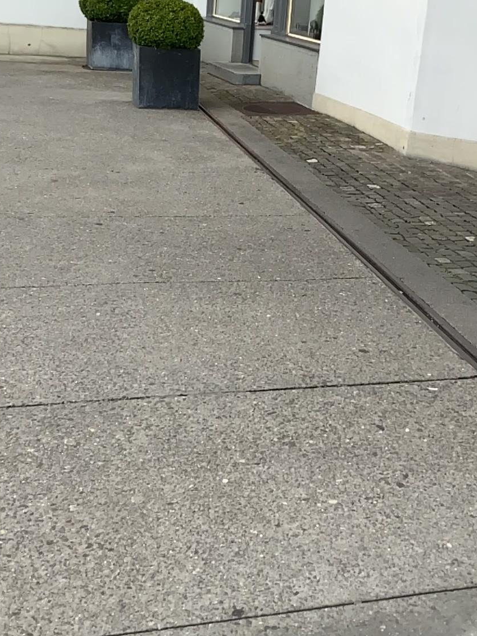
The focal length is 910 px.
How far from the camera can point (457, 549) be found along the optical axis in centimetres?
235

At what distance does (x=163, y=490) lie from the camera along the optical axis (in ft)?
8.42

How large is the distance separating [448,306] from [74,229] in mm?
1984

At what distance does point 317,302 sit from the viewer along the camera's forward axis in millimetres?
3969

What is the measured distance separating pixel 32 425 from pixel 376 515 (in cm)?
110

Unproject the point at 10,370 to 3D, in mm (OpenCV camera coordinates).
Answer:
(-793, 181, 3225)

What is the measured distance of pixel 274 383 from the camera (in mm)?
3226

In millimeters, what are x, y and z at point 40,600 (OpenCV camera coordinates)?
(-447, 638, 2131)

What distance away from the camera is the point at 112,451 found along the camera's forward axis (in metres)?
2.75

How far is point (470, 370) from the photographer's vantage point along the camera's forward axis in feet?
11.2

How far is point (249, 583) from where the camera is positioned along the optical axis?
220cm

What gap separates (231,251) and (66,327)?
123 centimetres

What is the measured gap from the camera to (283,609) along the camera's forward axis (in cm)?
212

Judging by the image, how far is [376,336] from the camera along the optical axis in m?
3.65

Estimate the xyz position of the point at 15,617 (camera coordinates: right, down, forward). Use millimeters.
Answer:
(-491, 657, 2076)
